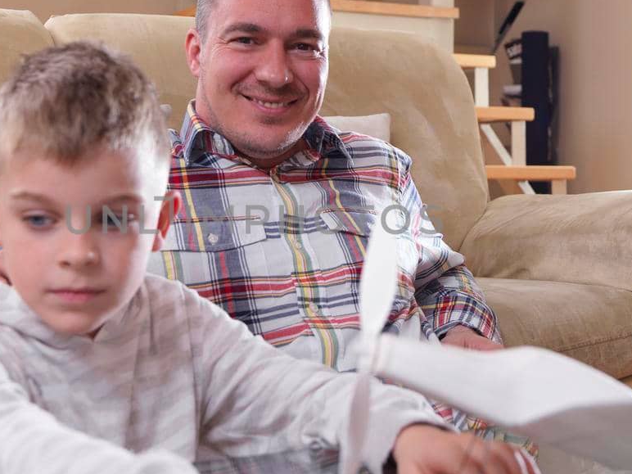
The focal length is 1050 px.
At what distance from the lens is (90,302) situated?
0.62 metres

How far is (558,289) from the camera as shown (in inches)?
68.3

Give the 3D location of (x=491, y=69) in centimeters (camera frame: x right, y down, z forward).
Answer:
(86, -83, 525)

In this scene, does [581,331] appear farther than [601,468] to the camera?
Yes

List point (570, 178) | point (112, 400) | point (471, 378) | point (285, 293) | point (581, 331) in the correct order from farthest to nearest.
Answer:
point (570, 178) > point (581, 331) > point (285, 293) > point (112, 400) > point (471, 378)

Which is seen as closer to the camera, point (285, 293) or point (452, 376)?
point (452, 376)

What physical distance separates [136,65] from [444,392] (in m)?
0.35

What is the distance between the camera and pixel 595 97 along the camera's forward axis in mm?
4734

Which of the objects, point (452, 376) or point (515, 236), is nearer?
point (452, 376)

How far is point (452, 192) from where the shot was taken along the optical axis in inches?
81.3

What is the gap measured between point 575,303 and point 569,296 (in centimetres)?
2

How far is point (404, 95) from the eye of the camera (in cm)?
208

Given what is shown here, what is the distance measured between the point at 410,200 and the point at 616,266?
50 centimetres

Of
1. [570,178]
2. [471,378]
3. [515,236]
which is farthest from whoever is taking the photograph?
[570,178]

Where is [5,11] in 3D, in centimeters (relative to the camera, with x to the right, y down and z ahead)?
(-57, -42, 191)

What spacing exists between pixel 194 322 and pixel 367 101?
1328 mm

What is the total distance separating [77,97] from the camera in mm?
612

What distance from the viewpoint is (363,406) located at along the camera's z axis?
16.8 inches

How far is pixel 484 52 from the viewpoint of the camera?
5577 mm

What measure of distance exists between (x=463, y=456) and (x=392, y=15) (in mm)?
3326

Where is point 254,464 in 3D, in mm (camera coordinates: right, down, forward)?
(-41, 148, 689)

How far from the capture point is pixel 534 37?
16.0ft

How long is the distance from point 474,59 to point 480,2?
1743 millimetres
